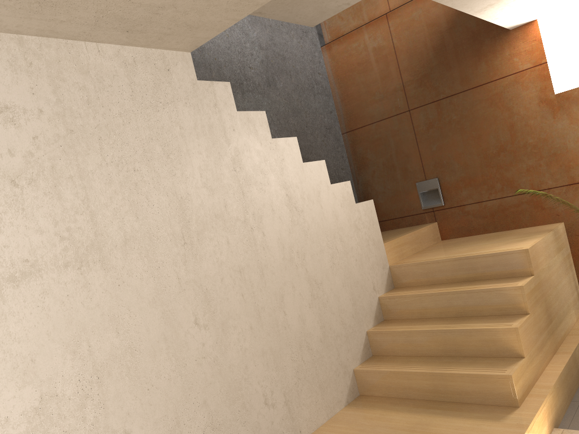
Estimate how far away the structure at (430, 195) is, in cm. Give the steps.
Endpoints: (427, 180), (433, 207)
True span ≈ 26.7 cm
Span in the image = √((433 - 427)² + (207 - 180)²) = 28 px
Focal length ≈ 500 px
Depth = focal length × true span / span in the image = 500 × 26.7 / 28 = 476.8 cm
